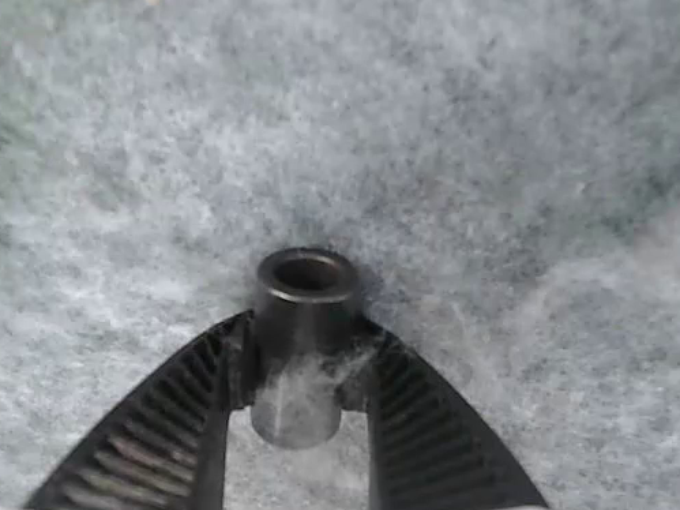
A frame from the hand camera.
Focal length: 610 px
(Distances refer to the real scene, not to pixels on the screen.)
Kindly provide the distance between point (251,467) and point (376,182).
~7.4 centimeters

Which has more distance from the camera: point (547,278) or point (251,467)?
point (251,467)

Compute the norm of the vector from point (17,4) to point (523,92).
~8.1 centimeters

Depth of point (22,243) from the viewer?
~11.5 centimeters

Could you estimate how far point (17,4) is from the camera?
~9.5 centimeters

